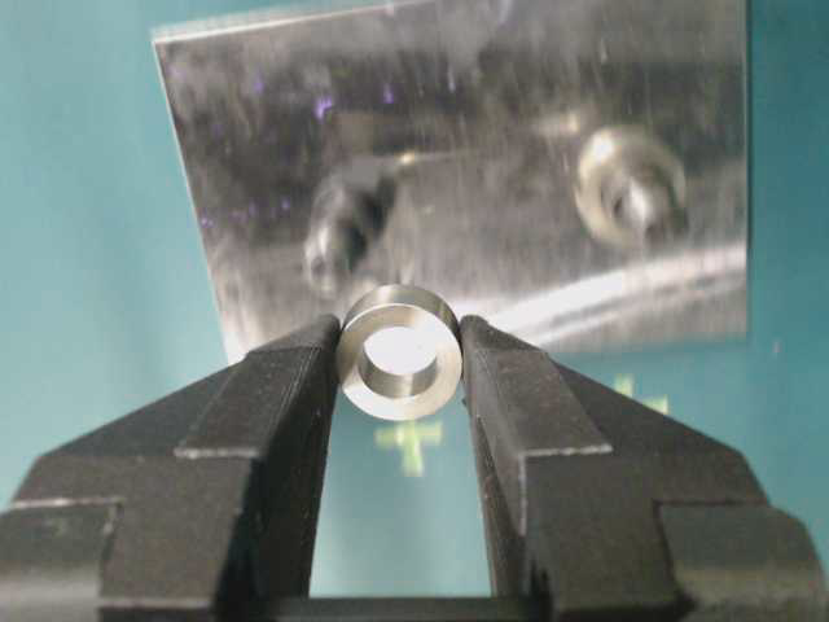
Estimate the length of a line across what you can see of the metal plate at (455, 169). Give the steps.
True size: about 14.9 cm
Edges: (187, 185), (747, 167)
Size in the image = sqrt((747 - 187)^2 + (185 - 167)^2) = 560 px
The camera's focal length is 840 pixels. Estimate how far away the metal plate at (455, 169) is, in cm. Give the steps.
Depth = focal length * true size / size in the image = 840 * 14.9 / 560 = 22.4 cm
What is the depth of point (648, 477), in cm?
8.4
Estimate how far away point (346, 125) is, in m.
0.22
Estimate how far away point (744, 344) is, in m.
0.26
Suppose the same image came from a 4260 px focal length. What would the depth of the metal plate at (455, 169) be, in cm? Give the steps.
Depth = focal length * true size / size in the image = 4260 * 14.9 / 560 = 113.3 cm
